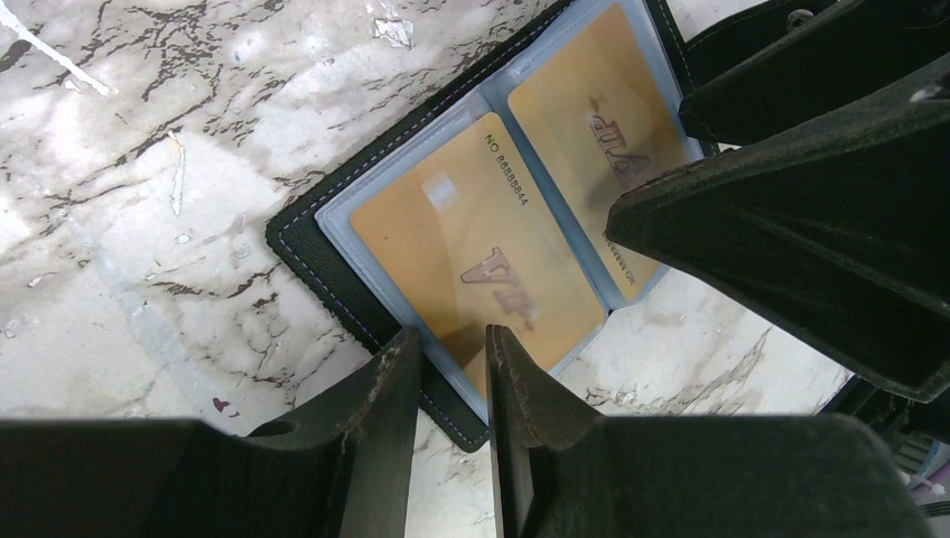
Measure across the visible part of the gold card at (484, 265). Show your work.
Actual span ≈ 5.4 cm
Edge pixels: (419, 314), (552, 216)
Apparent span = √((552 - 419)² + (314 - 216)²) = 165 px
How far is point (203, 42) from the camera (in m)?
0.116
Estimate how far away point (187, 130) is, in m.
0.118
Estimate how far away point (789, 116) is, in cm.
15.9
